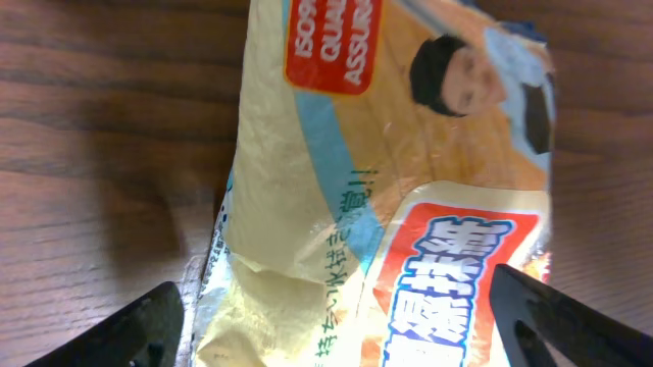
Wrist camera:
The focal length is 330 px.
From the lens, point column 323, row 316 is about 9.2cm away.
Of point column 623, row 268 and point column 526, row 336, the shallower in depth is point column 526, row 336.
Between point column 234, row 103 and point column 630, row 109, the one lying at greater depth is point column 630, row 109.
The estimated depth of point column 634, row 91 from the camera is 16.3cm.
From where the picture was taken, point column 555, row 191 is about 15.8cm away.
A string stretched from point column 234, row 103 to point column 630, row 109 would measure 19.1cm.
